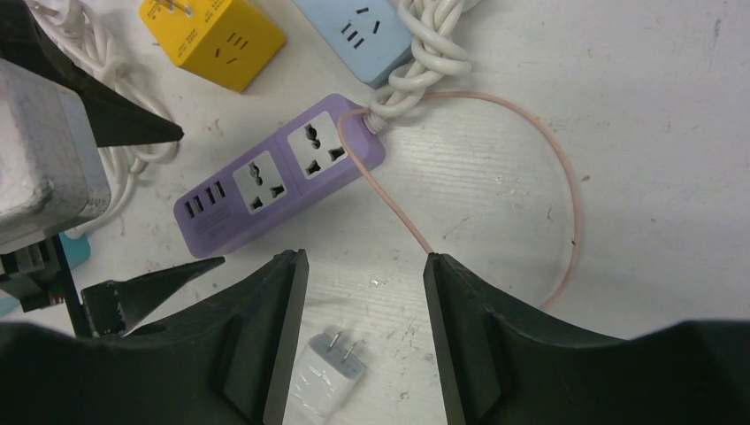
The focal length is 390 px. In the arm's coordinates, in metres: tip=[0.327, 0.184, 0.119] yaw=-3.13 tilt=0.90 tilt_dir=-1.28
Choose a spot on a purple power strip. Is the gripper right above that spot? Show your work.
Purple power strip: at (278, 173)
Going straight down, the gripper lands at: (422, 235)
Gap right in the image ~ -0.092 m
Gap up in the image ~ 0.041 m
Image right, in the arm's axes = (cos(yaw), sin(yaw)) = (cos(-3.13), sin(-3.13)) = (-1.000, -0.012)
Image up, in the arm's axes = (-sin(yaw), cos(yaw)) = (0.012, -1.000)
Move = gap right * image right + gap up * image up = -0.092 * (-1.000, -0.012) + 0.041 * (0.012, -1.000) = (0.092, -0.040) m
Goal = tip + move = (0.327, 0.184) + (0.092, -0.040) = (0.419, 0.144) m
Distance to move = sqrt(0.092**2 + (-0.040)**2) = 0.100 m
Lined up (within 0.02 m)? 0.100 >= 0.02, so no
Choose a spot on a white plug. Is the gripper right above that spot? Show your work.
White plug: at (330, 373)
Going straight down, the gripper lands at: (422, 235)
Gap right in the image ~ -0.056 m
Gap up in the image ~ -0.090 m
Image right, in the arm's axes = (cos(yaw), sin(yaw)) = (cos(-3.13), sin(-3.13)) = (-1.000, -0.012)
Image up, in the arm's axes = (-sin(yaw), cos(yaw)) = (0.012, -1.000)
Move = gap right * image right + gap up * image up = -0.056 * (-1.000, -0.012) + (-0.090) * (0.012, -1.000) = (0.055, 0.091) m
Goal = tip + move = (0.327, 0.184) + (0.055, 0.091) = (0.382, 0.275) m
Distance to move = sqrt(0.055**2 + 0.091**2) = 0.106 m
Lined up (within 0.02 m)? 0.106 >= 0.02, so no
